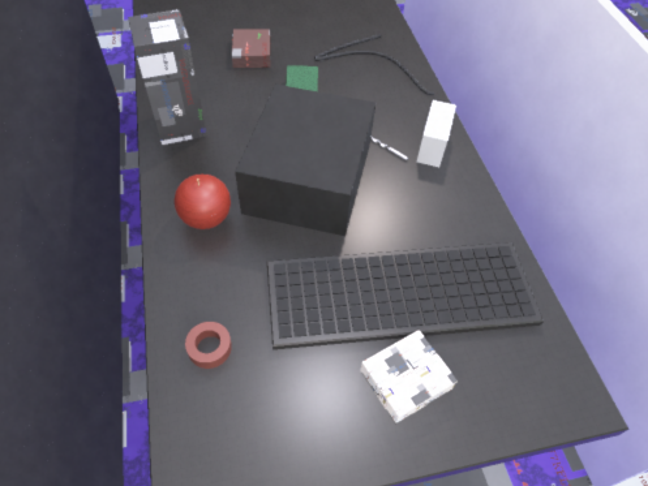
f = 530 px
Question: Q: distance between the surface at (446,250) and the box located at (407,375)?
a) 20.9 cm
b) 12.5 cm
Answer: a

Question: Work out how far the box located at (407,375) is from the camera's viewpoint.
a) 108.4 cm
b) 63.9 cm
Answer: b

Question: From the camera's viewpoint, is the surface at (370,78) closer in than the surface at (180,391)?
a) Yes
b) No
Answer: b

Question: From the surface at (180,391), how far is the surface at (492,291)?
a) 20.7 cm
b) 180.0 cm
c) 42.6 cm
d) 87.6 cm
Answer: c

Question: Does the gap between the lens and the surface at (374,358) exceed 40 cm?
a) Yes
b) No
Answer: a

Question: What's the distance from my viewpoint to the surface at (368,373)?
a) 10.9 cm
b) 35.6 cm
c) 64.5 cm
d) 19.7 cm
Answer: c

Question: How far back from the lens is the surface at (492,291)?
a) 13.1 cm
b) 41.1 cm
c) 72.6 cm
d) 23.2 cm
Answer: c

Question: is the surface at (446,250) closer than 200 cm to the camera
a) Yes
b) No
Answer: a

